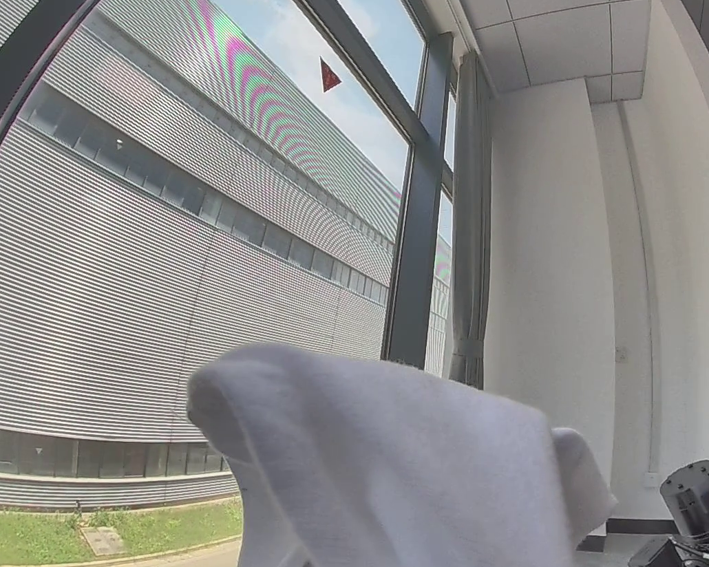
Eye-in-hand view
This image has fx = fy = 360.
1. Length of the straight line joining pixel (107,227) and pixel (677,427)? (in cm) Number only.
245.4
2. How far away from the viewer does pixel (215,205) sit? (in cm) Number only.
88.2
3. Distance of pixel (424,91) from the lens? (in cm) Number only.
189.1
4. Calculate the distance from pixel (502,136) to pixel (161,285). (in cm) Number only.
229.6
5. Please verify whether the lens is less than 300 centimeters from pixel (502,136).
yes
